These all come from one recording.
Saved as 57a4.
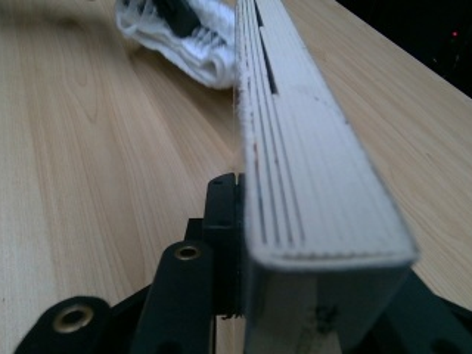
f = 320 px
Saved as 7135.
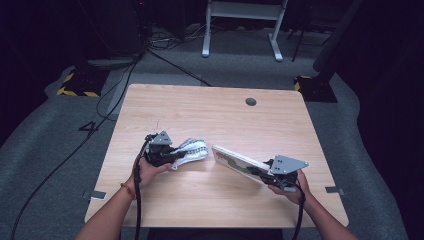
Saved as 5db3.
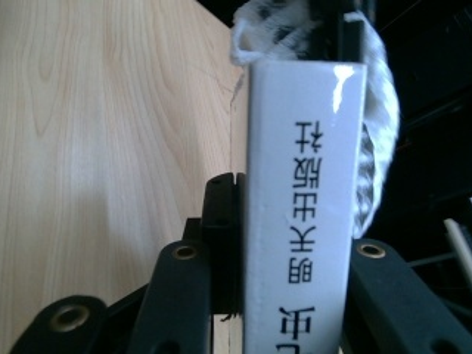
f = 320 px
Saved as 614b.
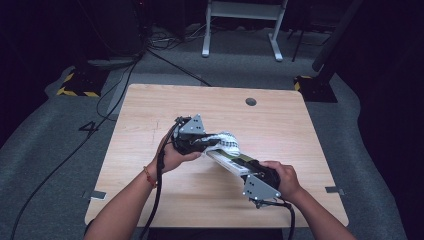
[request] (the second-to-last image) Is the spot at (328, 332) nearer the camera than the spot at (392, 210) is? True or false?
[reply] true
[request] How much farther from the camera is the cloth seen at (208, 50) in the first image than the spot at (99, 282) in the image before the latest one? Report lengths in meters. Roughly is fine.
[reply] 0.05 meters
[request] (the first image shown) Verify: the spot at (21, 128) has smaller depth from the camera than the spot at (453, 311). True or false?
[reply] false
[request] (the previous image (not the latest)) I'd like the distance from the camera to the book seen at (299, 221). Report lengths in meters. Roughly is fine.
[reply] about 0.06 meters
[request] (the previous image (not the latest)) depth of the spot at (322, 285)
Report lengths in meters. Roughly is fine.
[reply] about 0.06 meters
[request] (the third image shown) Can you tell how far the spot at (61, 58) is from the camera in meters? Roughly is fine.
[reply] about 0.25 meters
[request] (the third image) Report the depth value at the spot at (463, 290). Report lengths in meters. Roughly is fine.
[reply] about 1.56 meters
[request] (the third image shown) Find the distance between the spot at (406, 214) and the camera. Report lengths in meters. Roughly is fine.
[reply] about 1.49 meters
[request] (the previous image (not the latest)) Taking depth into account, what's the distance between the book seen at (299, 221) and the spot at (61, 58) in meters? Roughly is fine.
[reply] about 0.26 meters
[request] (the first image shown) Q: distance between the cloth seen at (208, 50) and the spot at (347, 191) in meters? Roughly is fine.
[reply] about 0.23 meters
